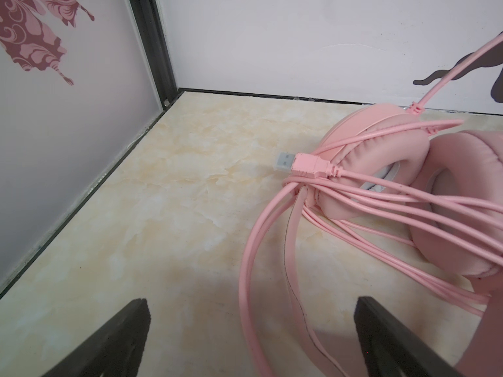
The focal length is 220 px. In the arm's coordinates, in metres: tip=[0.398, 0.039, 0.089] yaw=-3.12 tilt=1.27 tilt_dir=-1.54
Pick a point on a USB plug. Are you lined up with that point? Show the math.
USB plug: pixel (286, 164)
Spot straight below the gripper: (250, 353)
Gap right in the image ~ 0.030 m
Gap up in the image ~ 0.100 m
Image right, in the arm's axes = (cos(yaw), sin(yaw)) = (cos(-3.12), sin(-3.12)) = (-1.000, -0.022)
Image up, in the arm's axes = (-sin(yaw), cos(yaw)) = (0.022, -1.000)
Move = gap right * image right + gap up * image up = 0.030 * (-1.000, -0.022) + 0.100 * (0.022, -1.000) = (-0.028, -0.101) m
Target = tip + move = (0.398, 0.039) + (-0.028, -0.101) = (0.370, -0.062) m
Distance to move = sqrt((-0.028)**2 + (-0.101)**2) = 0.105 m
Lined up (within 0.02 m)? 0.105 >= 0.02, so no
